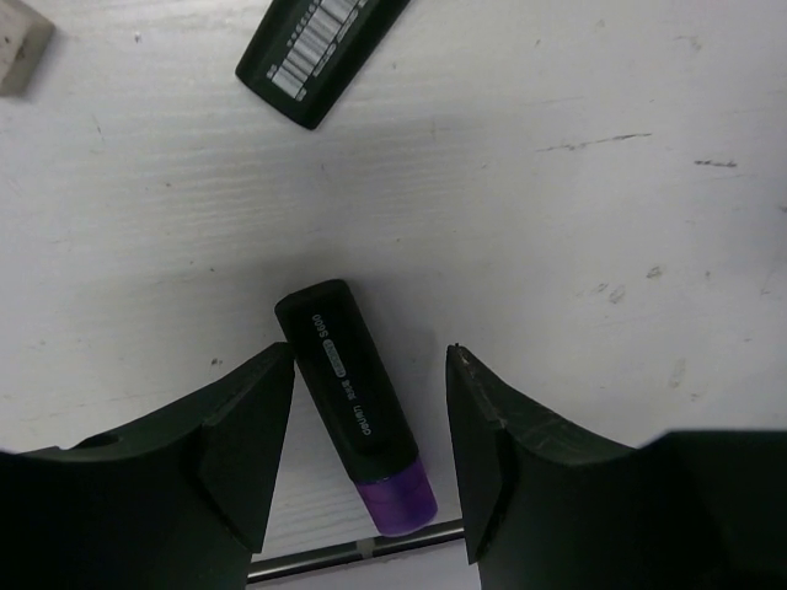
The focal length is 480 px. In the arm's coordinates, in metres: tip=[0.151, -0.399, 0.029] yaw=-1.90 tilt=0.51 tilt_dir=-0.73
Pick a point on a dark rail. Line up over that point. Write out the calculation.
Dark rail: at (357, 556)
Spot straight below the gripper: (364, 346)
Gap right in the picture ≈ -0.004 m
Gap up in the picture ≈ -0.113 m
Picture right, in the arm's axes = (cos(yaw), sin(yaw)) = (cos(-1.90), sin(-1.90)) = (-0.323, -0.946)
Picture up, in the arm's axes = (-sin(yaw), cos(yaw)) = (0.946, -0.323)
Move = gap right * picture right + gap up * picture up = -0.004 * (-0.323, -0.946) + (-0.113) * (0.946, -0.323) = (-0.106, 0.040) m
Goal = tip + move = (0.151, -0.399) + (-0.106, 0.040) = (0.045, -0.359) m
Distance to move = sqrt((-0.106)^2 + 0.040^2) = 0.113 m
Lined up before the move (within 0.02 m)? 0.113 >= 0.02, so no
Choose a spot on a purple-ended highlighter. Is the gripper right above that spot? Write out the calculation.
Purple-ended highlighter: at (354, 406)
Spot straight below the gripper: (364, 346)
Gap right in the picture ≈ -0.005 m
Gap up in the picture ≈ -0.021 m
Picture right, in the arm's axes = (cos(yaw), sin(yaw)) = (cos(-1.90), sin(-1.90)) = (-0.323, -0.946)
Picture up, in the arm's axes = (-sin(yaw), cos(yaw)) = (0.946, -0.323)
Move = gap right * picture right + gap up * picture up = -0.005 * (-0.323, -0.946) + (-0.021) * (0.946, -0.323) = (-0.018, 0.012) m
Goal = tip + move = (0.151, -0.399) + (-0.018, 0.012) = (0.133, -0.387) m
Distance to move = sqrt((-0.018)^2 + 0.012^2) = 0.022 m
Lined up (within 0.02 m)? 0.022 >= 0.02, so no
